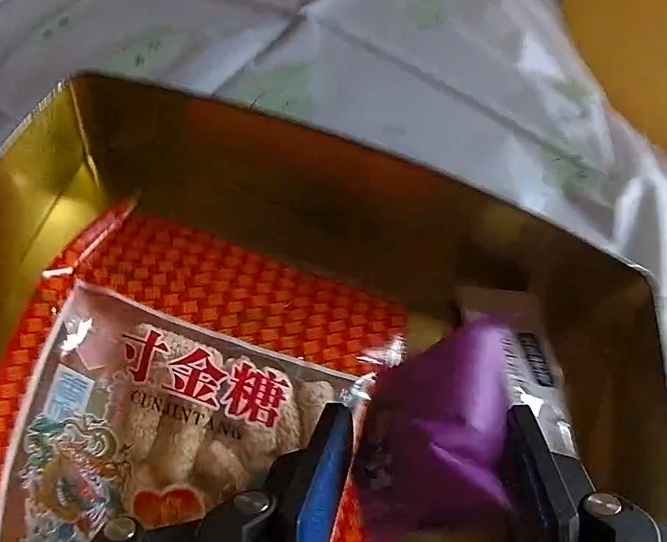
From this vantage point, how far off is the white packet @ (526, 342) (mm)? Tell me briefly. It's 178 mm away.
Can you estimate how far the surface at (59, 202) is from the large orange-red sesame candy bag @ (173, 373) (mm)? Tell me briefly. Around 100 mm.
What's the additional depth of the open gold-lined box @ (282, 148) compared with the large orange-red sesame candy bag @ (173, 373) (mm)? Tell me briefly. Depth difference is 23 mm.
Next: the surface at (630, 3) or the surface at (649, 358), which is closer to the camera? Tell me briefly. The surface at (649, 358) is the nearer one.
